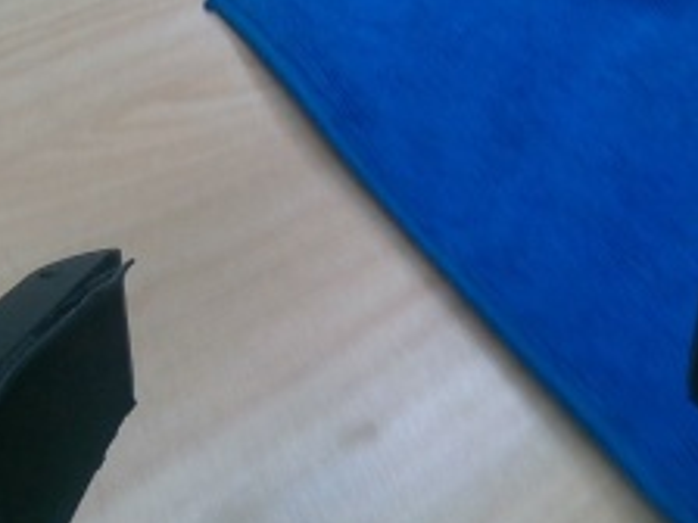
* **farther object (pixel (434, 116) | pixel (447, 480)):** pixel (434, 116)
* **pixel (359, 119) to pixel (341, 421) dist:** 3.7 inches
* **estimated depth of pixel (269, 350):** 6.6 inches
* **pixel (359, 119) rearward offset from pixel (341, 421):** 1.9 inches
